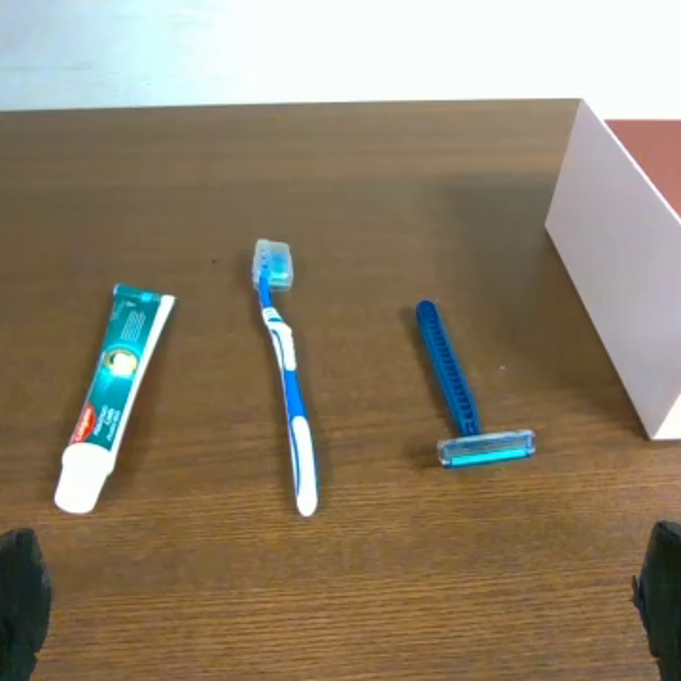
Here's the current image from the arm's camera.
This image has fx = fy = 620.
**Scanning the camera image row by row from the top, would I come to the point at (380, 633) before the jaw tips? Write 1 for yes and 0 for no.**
0.

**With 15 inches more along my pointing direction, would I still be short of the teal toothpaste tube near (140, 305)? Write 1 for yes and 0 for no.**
0

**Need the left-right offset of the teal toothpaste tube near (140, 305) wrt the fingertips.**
Something like 4.6 inches to the left.

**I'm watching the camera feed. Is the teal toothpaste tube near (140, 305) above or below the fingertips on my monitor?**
In the camera image, the teal toothpaste tube near (140, 305) is above the fingertips.

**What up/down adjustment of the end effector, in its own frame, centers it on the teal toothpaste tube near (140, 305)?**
Move the gripper 2.3 inches down.

